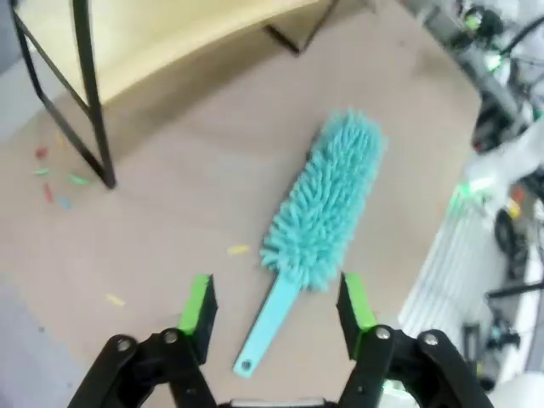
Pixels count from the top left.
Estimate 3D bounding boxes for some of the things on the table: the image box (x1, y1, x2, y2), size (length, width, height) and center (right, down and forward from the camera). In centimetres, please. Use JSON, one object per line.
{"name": "teal microfiber duster", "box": [234, 110, 384, 377], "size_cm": [43.4, 11.3, 3.4], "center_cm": [6.2, 3.2, 42.2]}

